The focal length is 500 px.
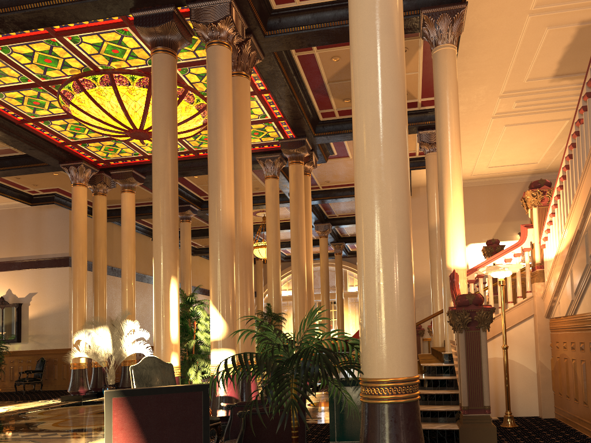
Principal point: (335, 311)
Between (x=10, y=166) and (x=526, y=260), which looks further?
(x=10, y=166)

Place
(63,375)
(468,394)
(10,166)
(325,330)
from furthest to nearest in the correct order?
(325,330)
(63,375)
(10,166)
(468,394)

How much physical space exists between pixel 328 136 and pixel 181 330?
250 inches

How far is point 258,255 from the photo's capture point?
62.3 feet

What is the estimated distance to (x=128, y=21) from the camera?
7632 millimetres

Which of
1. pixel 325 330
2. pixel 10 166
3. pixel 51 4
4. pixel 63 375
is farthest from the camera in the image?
pixel 325 330

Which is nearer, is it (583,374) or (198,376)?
(583,374)

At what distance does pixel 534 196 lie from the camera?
6.93 meters

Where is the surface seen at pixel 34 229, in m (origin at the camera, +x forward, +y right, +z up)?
(16.70, -10.03, 2.72)

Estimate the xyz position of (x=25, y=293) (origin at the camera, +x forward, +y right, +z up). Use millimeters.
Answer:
(16620, -10273, 562)

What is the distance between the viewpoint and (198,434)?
3.30 meters

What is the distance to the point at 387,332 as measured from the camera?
2.95 metres

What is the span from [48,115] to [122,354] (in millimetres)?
5802

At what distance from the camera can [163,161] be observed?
697 cm

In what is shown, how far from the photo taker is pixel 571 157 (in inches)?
219

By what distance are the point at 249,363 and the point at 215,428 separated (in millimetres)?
2259

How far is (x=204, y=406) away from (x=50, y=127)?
10.7 meters

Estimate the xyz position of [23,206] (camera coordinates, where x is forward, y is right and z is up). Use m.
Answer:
(16.80, -10.48, 3.51)

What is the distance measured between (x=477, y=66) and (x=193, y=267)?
1923 centimetres

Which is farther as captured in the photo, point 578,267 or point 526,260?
point 526,260

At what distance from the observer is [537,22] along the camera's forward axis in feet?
27.4

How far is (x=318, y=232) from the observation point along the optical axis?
20.0m

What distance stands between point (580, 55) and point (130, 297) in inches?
450
